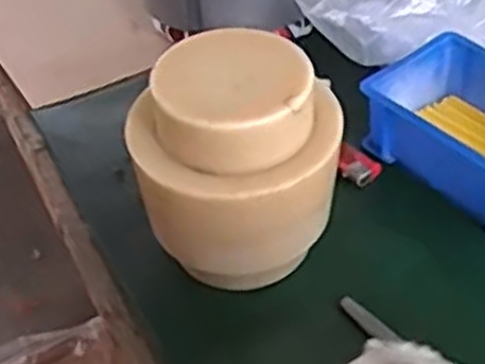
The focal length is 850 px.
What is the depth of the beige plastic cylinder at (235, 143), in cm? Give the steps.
Endpoints: (233, 27), (233, 292)
Actual size ≈ 14.5 cm
Size in pixels = 292 - 27 = 265 px
Distance from the camera = focal length × actual size / size in pixels = 850 × 14.5 / 265 = 46.5 cm
